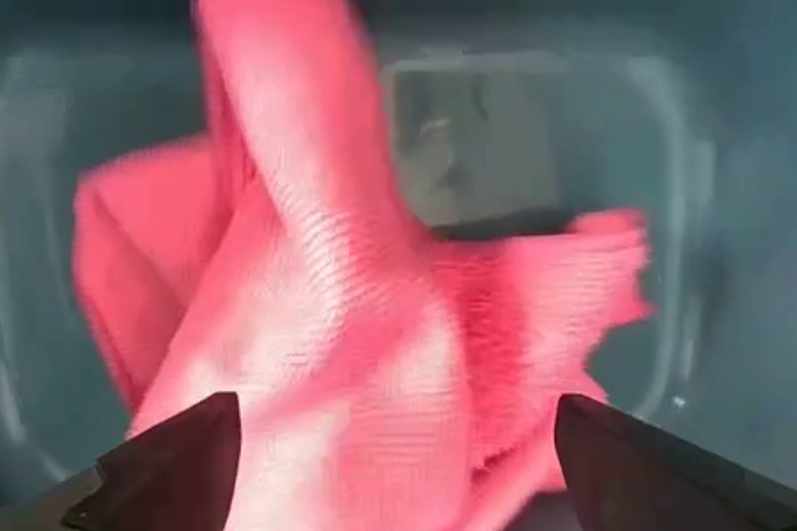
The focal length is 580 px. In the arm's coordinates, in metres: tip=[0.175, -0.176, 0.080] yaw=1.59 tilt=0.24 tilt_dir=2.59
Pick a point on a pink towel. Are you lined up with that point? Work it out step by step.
Pink towel: at (397, 342)
Spot straight below the gripper: (374, 378)
Error right in the picture ≈ 0.005 m
Error up in the picture ≈ 0.010 m
Picture right, in the arm's axes = (cos(yaw), sin(yaw)) = (cos(1.59), sin(1.59)) = (-0.019, 1.000)
Picture up, in the arm's axes = (-sin(yaw), cos(yaw)) = (-1.000, -0.019)
Move = error right × picture right + error up × picture up = 0.005 × (-0.019, 1.000) + 0.010 × (-1.000, -0.019) = (-0.010, 0.005) m
Target = tip + move = (0.175, -0.176) + (-0.010, 0.005) = (0.165, -0.171) m
Distance to move = √((-0.010)² + 0.005²) = 0.011 m
Lined up (within 0.02 m)? 0.011 < 0.02, so yes
